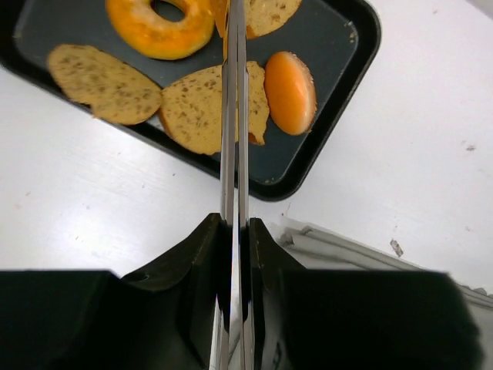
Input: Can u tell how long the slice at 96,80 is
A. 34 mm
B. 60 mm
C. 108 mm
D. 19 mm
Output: C.
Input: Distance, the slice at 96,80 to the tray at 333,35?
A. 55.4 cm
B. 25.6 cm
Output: B.
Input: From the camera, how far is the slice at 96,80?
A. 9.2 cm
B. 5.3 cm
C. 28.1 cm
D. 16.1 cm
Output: C.
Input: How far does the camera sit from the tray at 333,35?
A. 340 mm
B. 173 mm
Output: A.
